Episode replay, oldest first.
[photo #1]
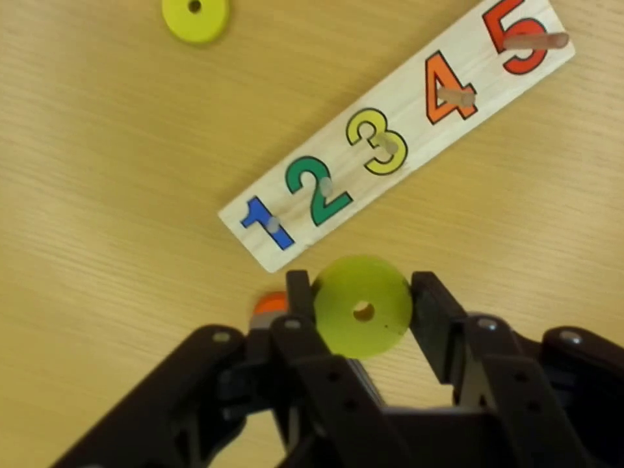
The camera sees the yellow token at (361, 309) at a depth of 17.2 cm.
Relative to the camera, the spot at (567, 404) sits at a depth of 12.2 cm.
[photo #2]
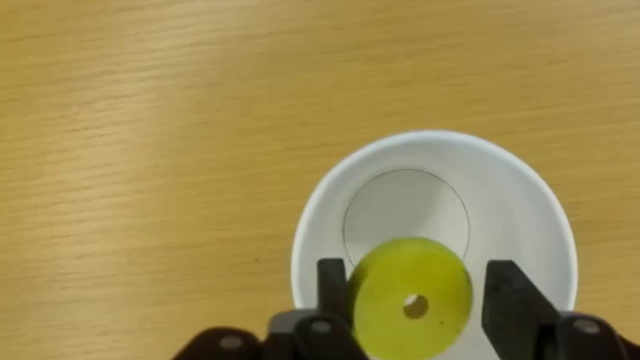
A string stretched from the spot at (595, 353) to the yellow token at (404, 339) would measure 6.8 cm.
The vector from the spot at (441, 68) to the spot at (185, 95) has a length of 12.7 cm.
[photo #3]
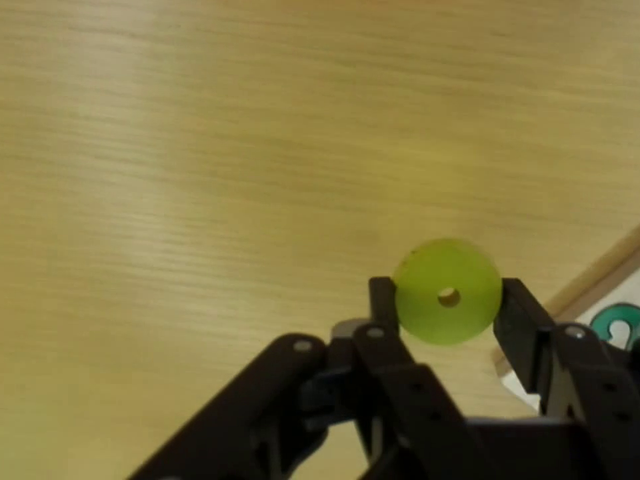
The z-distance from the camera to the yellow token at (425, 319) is 15.9 cm.
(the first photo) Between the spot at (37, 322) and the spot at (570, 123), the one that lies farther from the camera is the spot at (37, 322).
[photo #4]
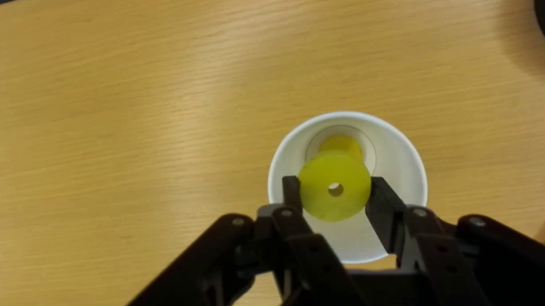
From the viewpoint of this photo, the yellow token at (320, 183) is 16.3 cm away.
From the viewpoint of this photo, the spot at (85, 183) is 34.7 cm away.
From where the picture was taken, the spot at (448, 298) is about 7.5 cm away.
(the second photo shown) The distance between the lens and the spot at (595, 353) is 11.4 cm.
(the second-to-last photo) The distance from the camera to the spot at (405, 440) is 8.1 cm.
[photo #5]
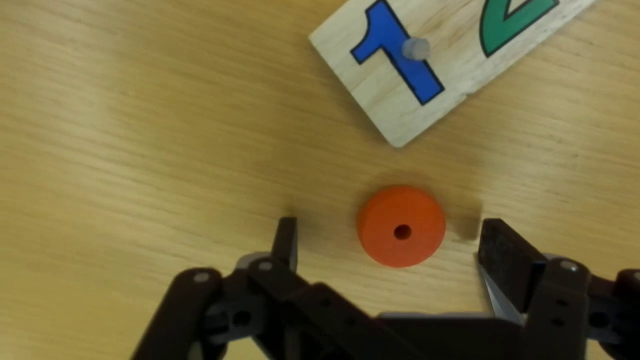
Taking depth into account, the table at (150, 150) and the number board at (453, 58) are 12.2 cm apart.
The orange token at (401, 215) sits 15.3 cm from the camera.
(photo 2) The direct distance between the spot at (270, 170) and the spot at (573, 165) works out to 14.6 cm.
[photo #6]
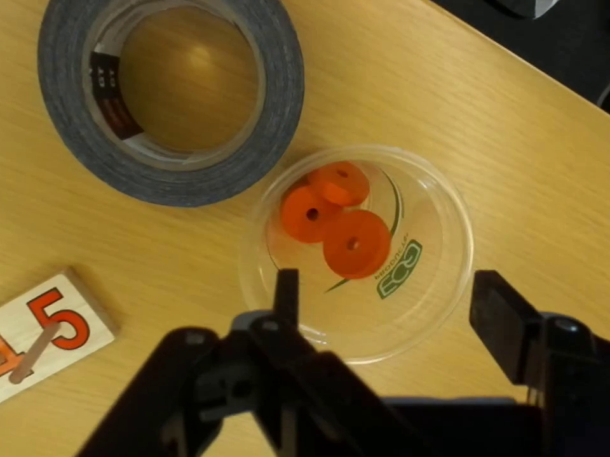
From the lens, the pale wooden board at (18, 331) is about 28.5 cm away.
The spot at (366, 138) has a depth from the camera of 28.0 cm.
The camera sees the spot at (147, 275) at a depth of 29.4 cm.
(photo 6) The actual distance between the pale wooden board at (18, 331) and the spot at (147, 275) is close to 8.4 cm.
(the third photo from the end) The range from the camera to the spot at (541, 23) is 24.5 cm.
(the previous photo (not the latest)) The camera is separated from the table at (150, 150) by 15.0 cm.
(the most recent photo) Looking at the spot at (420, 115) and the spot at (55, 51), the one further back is the spot at (420, 115).
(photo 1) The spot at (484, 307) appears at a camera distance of 33.4 cm.
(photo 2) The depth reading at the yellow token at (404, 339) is 17.5 cm.
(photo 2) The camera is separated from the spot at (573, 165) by 28.8 cm.
